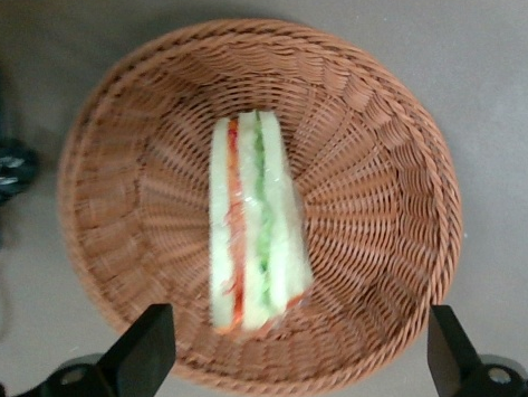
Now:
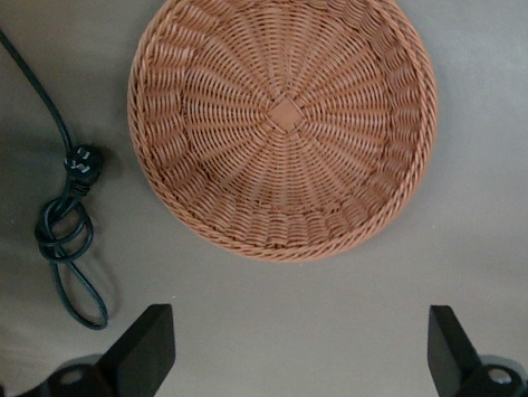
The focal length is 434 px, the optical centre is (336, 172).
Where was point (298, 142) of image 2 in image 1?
hidden
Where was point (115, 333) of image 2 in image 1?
out of view
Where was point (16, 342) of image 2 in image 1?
out of view
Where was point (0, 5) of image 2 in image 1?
out of view
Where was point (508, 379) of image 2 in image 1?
on the gripper
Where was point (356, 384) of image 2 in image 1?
out of view
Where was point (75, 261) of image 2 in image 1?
out of view
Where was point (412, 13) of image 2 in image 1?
[463, 149]
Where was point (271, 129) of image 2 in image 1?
hidden
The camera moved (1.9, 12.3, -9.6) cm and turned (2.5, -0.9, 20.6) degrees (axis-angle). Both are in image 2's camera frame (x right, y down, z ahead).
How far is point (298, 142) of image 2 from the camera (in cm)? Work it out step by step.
In image 1: hidden, so can't triangulate
Depth ≈ 46.0 cm
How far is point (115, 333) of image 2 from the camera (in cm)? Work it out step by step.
In image 1: out of view, so can't triangulate
Depth ≈ 53.1 cm
